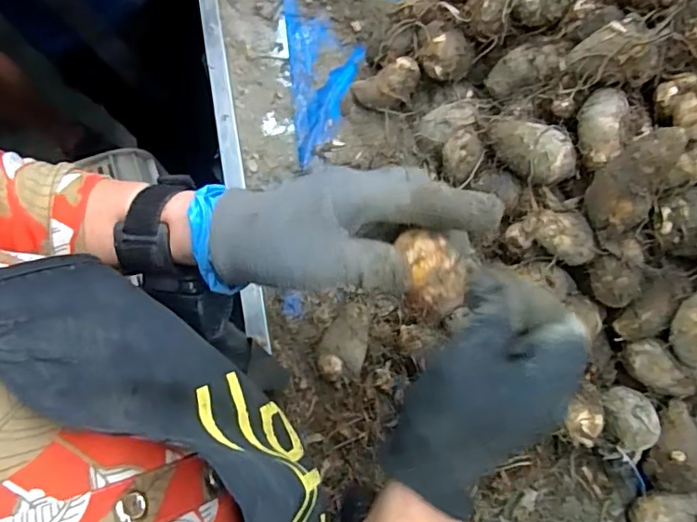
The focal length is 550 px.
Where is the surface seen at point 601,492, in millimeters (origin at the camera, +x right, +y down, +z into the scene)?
(210, 192, 455)

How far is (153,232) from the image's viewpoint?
1.016 ft

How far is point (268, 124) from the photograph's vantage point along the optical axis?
568mm

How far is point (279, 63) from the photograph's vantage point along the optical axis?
59.1 cm

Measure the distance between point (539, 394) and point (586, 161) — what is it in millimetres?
219

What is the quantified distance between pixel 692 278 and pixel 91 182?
41.4cm

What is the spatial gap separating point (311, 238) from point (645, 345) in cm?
28.6

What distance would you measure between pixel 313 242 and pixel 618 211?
0.762 feet

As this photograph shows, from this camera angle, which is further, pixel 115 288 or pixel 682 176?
pixel 682 176

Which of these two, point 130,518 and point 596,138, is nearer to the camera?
point 130,518

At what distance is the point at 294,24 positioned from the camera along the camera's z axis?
0.60 metres

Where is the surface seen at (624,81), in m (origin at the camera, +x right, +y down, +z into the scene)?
(0.200, -0.131, 0.400)

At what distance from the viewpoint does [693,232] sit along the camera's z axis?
0.39 meters

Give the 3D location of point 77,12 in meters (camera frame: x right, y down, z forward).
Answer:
(-0.293, -0.268, 0.594)

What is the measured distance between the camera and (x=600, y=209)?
0.40 meters

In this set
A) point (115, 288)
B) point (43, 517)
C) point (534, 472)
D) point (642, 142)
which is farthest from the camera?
point (534, 472)

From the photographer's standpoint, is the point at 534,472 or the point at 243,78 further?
the point at 243,78

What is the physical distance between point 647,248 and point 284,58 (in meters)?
0.40

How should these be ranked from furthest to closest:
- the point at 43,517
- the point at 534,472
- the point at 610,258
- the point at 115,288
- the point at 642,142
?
the point at 534,472 > the point at 610,258 > the point at 642,142 > the point at 115,288 > the point at 43,517

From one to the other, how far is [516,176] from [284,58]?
11.61 inches

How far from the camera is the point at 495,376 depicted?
0.27 m

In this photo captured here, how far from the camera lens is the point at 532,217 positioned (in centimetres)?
40.7

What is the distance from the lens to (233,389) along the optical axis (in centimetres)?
28.8
